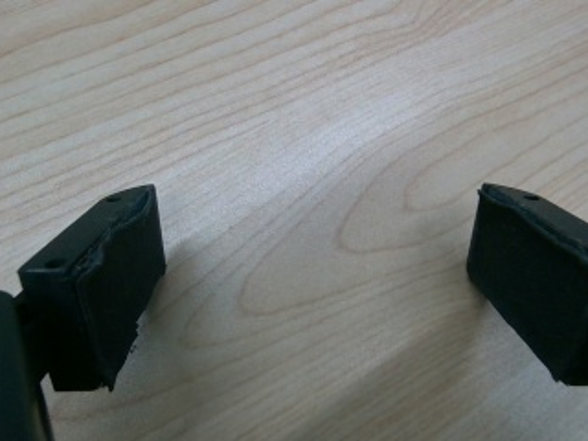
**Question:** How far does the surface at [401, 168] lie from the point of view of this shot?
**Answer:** 114 mm.

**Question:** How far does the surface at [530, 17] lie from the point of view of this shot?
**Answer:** 140 mm.

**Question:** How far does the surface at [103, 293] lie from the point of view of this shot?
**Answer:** 66 mm.

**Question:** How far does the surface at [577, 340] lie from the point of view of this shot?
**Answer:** 65 mm.

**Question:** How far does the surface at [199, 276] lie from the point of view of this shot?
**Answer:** 101 mm.

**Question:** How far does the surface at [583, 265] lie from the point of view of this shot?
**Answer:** 62 mm.

